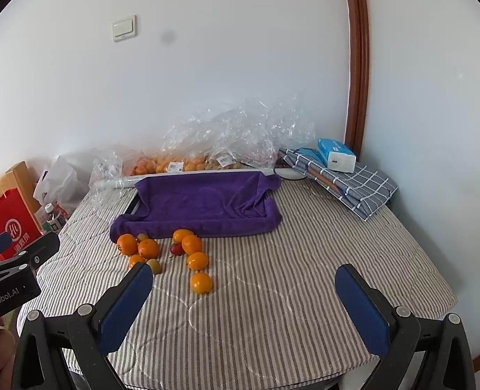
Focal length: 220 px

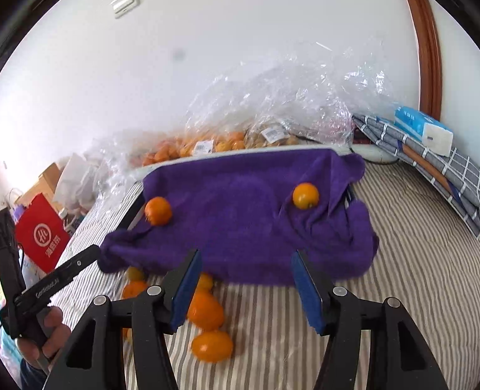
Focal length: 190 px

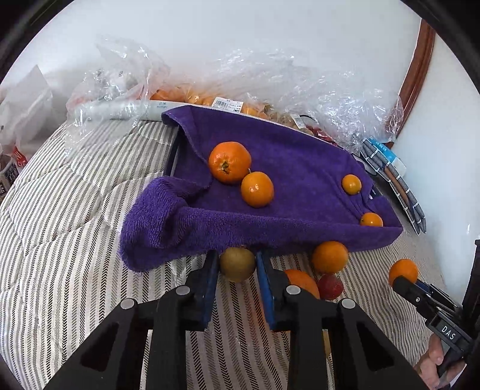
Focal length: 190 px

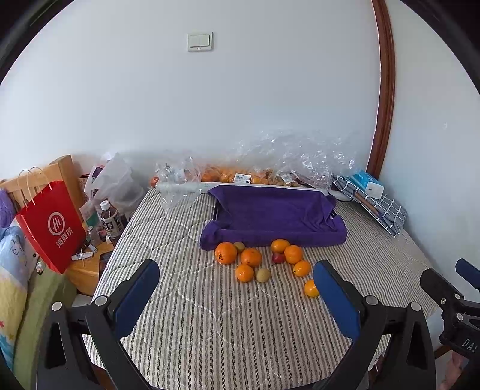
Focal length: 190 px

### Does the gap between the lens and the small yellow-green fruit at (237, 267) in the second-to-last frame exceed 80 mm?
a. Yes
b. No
a

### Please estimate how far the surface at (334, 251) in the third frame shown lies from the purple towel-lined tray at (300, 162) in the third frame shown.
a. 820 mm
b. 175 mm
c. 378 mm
b

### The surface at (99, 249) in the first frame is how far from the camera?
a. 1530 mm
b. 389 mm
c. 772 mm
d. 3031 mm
b

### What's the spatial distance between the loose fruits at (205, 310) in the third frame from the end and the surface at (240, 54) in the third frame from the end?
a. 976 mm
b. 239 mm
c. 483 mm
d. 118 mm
c

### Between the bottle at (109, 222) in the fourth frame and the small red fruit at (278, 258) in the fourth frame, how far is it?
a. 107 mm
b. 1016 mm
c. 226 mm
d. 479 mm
d

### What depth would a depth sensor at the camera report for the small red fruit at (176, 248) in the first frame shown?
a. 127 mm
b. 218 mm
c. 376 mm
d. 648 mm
c

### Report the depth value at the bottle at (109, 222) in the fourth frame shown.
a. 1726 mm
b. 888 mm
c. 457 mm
c

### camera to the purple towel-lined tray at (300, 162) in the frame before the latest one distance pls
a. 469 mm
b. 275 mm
b

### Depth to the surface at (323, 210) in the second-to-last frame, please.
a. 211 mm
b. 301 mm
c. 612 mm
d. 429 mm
a

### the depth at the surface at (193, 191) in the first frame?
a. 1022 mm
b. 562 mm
b

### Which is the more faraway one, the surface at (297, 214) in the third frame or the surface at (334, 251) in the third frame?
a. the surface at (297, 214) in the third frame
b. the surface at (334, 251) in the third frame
a

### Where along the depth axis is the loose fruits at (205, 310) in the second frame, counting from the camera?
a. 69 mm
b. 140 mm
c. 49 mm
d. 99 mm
b

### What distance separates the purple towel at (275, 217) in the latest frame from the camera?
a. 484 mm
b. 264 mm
a

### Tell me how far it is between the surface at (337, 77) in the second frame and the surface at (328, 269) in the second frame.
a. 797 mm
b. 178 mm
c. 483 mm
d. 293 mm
d

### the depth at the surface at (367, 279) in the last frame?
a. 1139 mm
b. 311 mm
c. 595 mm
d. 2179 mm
b

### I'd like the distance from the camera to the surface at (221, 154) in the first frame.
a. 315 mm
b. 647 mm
b

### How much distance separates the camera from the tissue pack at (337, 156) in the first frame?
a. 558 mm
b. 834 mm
a

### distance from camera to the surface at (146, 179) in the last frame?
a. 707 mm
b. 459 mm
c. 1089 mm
a

